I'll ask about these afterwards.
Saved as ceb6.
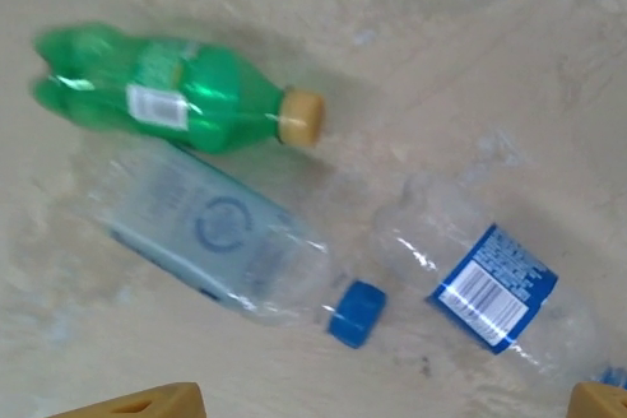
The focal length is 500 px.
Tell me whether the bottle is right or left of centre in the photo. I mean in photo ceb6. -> Left.
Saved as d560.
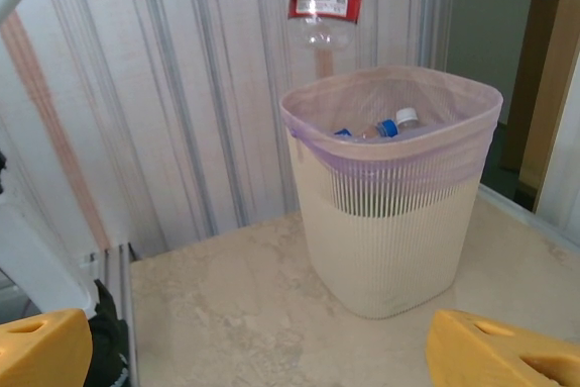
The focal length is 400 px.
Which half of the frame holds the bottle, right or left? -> Right.
